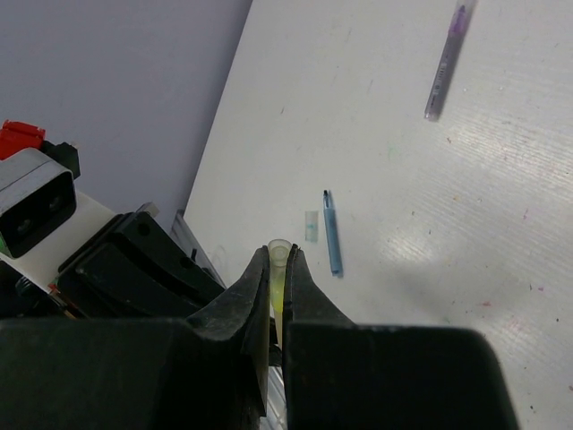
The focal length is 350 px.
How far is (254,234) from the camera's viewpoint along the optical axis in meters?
0.56

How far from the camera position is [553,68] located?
26.7 cm

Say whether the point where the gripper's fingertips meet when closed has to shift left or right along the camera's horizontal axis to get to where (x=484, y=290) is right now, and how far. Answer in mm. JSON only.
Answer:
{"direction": "right", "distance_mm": 164}

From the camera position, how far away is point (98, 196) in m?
0.70

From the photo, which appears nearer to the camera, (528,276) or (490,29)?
(528,276)

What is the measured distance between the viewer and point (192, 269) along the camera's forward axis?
8.48 inches

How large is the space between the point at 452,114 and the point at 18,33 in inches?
24.63

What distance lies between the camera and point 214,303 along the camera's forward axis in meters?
0.09

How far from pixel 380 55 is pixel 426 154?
5.45 inches

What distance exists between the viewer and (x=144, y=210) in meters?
0.23

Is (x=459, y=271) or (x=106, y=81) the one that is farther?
(x=106, y=81)

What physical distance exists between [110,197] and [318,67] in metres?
0.50

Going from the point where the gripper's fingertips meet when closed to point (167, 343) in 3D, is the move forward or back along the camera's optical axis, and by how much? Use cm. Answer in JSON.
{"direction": "back", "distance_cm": 11.5}

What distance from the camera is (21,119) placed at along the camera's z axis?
57.6 centimetres

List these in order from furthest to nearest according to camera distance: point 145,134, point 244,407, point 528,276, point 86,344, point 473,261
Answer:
point 145,134, point 473,261, point 528,276, point 244,407, point 86,344

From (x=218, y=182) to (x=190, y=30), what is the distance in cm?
28.6

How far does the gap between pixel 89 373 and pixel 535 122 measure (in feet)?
1.08

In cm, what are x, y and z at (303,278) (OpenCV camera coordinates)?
(0.3, 2.0, 10.9)

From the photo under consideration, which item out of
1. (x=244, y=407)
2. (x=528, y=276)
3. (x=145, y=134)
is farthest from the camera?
(x=145, y=134)

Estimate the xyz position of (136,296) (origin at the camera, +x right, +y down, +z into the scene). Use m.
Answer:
(-0.086, 0.045, 0.191)

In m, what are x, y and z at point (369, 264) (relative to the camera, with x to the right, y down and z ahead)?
(0.082, 0.056, 0.383)

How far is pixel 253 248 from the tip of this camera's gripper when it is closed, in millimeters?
416

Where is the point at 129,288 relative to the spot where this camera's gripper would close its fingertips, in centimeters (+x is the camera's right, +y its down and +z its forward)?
(-8.4, 2.2, 4.2)

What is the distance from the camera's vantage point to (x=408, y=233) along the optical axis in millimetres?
350

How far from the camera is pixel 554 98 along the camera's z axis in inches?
10.42

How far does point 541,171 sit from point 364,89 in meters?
0.21

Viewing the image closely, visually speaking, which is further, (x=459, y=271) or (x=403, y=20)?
(x=403, y=20)
